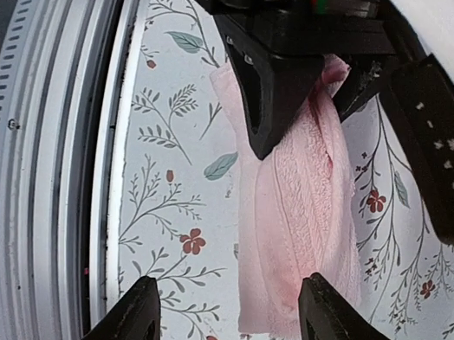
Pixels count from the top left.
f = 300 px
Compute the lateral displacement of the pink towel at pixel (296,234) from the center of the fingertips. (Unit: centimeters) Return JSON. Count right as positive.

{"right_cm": 3.0}

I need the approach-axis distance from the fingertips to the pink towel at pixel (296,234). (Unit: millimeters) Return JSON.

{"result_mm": 30}

